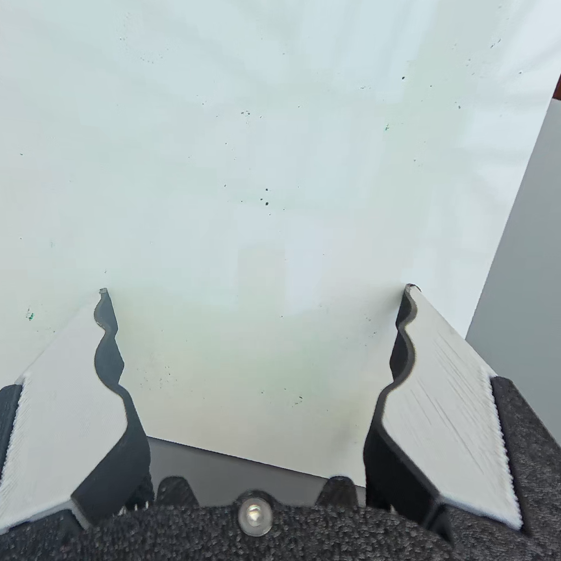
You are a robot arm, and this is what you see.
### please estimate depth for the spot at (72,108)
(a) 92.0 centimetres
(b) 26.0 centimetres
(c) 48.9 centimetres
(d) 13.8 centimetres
d

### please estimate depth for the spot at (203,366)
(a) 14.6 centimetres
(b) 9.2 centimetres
a

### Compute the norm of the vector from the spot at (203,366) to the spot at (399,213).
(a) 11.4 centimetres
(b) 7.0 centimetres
a

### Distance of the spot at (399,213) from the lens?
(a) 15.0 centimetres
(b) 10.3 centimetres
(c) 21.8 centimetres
a

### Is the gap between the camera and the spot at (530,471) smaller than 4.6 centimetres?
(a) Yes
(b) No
b

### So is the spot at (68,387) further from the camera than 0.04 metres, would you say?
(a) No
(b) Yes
b

